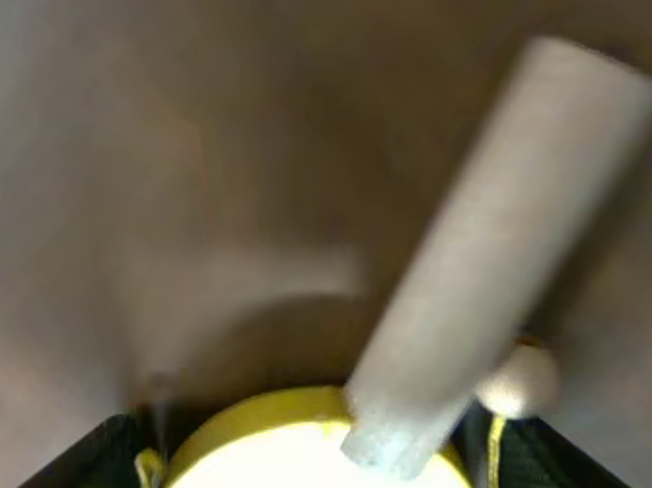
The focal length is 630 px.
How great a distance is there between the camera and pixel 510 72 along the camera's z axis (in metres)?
0.08

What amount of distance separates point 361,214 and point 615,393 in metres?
0.05

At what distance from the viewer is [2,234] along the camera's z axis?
0.09 m

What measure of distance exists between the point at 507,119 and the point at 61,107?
0.06m

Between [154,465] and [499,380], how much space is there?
0.05 metres

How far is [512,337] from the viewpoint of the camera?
0.09 m

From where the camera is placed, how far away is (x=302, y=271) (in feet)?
0.30

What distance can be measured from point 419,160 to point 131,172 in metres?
0.04

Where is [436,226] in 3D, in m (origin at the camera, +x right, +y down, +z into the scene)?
(0.015, -0.002, 0.087)

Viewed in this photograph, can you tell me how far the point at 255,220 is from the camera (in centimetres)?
8.9

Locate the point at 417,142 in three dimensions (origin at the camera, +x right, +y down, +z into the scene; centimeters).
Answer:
(1.3, -1.4, 8.7)

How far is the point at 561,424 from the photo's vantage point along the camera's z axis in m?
0.10

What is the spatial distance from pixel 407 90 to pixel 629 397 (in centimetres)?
5.9

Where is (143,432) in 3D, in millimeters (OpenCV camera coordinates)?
(-28, 29, 99)

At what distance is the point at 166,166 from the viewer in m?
0.09

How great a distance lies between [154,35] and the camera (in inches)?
3.22

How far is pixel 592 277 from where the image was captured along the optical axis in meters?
0.09

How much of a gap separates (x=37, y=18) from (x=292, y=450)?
67 mm
